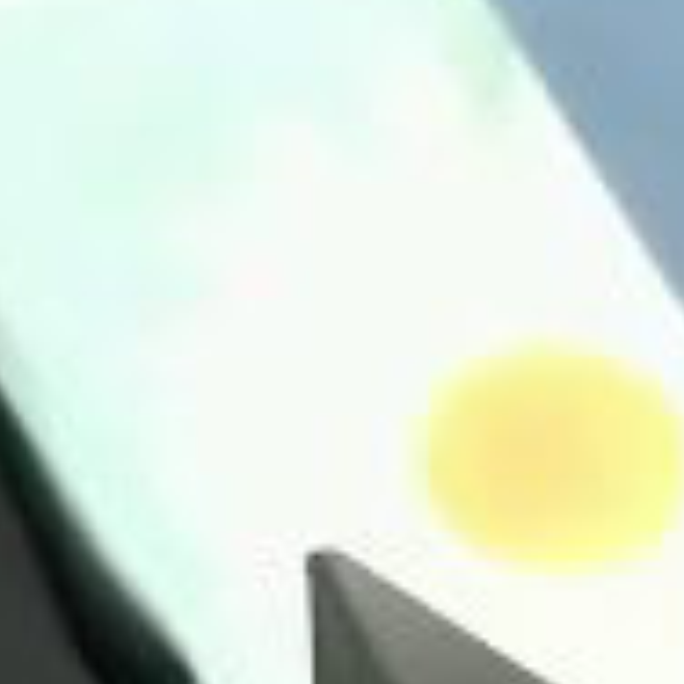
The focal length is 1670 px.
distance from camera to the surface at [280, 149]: 25.6 centimeters
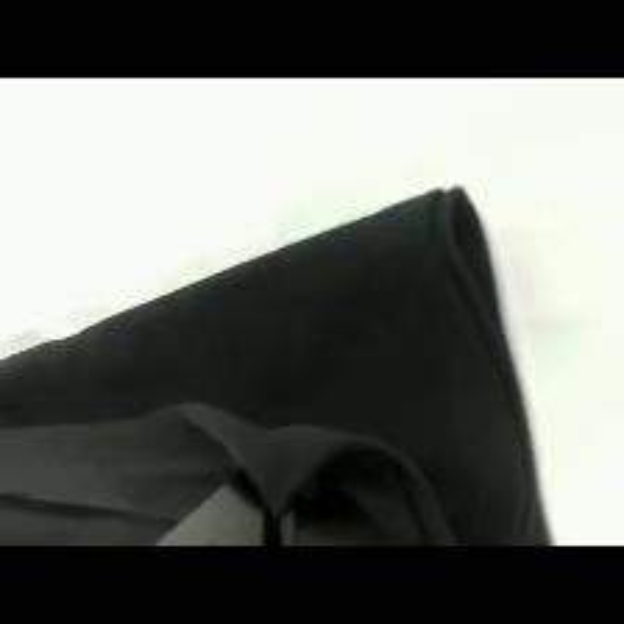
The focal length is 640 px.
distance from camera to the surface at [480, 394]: 18.4 centimeters
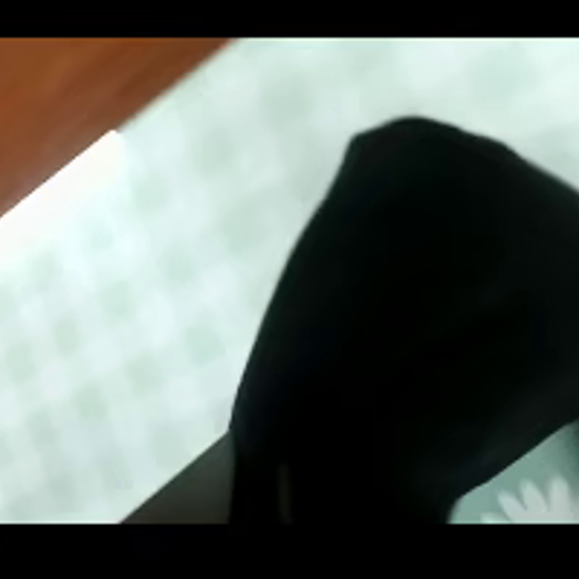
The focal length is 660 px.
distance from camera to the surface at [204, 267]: 61.1 centimeters
